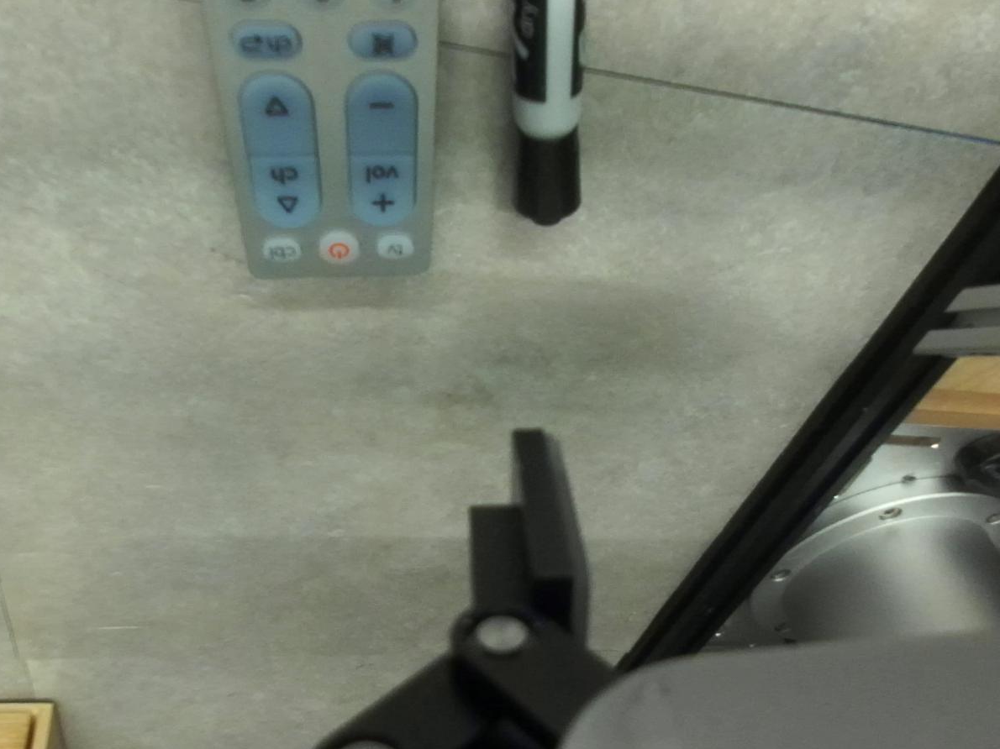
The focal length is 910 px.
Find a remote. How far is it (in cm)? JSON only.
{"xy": [323, 49], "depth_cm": 18.6}
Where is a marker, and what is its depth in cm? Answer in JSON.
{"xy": [548, 175], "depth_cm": 22.5}
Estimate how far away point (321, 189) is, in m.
0.21
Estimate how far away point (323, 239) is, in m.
0.23
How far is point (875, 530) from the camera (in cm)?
39.3
